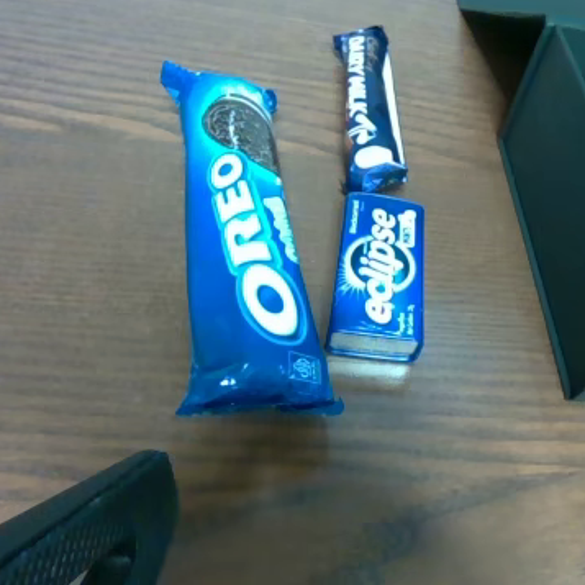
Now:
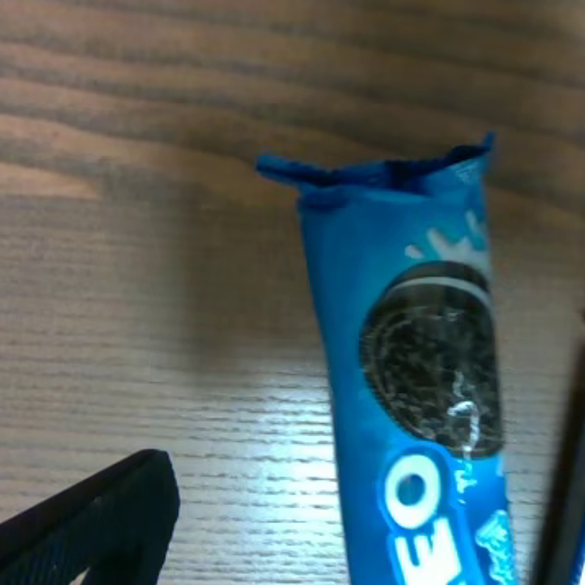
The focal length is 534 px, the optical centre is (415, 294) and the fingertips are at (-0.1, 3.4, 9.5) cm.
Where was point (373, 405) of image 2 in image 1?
[208, 138]
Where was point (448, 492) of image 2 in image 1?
[245, 171]
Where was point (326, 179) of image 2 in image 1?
[196, 75]
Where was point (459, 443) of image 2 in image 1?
[252, 156]
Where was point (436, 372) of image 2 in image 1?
[240, 127]
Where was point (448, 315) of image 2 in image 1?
[246, 110]
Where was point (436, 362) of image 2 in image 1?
[240, 124]
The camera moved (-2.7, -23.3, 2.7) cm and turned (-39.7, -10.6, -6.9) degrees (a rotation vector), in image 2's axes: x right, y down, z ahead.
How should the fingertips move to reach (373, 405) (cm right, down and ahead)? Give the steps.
Same point in image 1: (208, 138)
Lens distortion: small
With the camera's turn undone = (208, 138) rotated by (39.7, 10.6, 6.9) degrees = (280, -497)
Disparity in y = -497 - 405 = -902 px
Pixels from centre = -497 - 294 = -791 px
Depth = (focal length * move down - pixels from centre * move ahead) / disparity = (534 * (-23.3) - (-791) * 2.7) / (-902) = (-12442.2 - (-2135.7)) / (-902) = -10306.5 / (-902) = 11.4 cm
Right of the camera = (x - centre x) * depth / focal length = (373 - 415) * 11.4 / 534 = -0.9 cm
Down from the camera = (y - centre y) * depth / focal length = (405 - 294) * 11.4 / 534 = 2.4 cm
From the fingertips = (right, down, depth) - fingertips = (-0.9, 2.4, 11.4) - (-0.1, 3.4, 9.5) = (-0.8, -1.0, 1.9) cm
If I closed now, would that point be between the fingertips? no
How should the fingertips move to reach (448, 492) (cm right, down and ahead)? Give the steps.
Same point in image 1: (245, 171)
Lens distortion: small
With the camera's turn undone = (245, 171) rotated by (39.7, 10.6, 6.9) degrees = (340, -410)
Disparity in y = -410 - 492 = -902 px
Pixels from centre = -410 - 294 = -704 px
Depth = (focal length * move down - pixels from centre * move ahead) / disparity = (534 * (-23.3) - (-704) * 2.7) / (-902) = (-12442.2 - (-1900.8)) / (-902) = -10541.4 / (-902) = 11.7 cm
Right of the camera = (x - centre x) * depth / focal length = (448 - 415) * 11.7 / 534 = 0.7 cm
Down from the camera = (y - centre y) * depth / focal length = (492 - 294) * 11.7 / 534 = 4.3 cm
From the fingertips = (right, down, depth) - fingertips = (0.7, 4.3, 11.7) - (-0.1, 3.4, 9.5) = (0.8, 0.9, 2.2) cm
If I closed now, would that point be between the fingertips? maybe
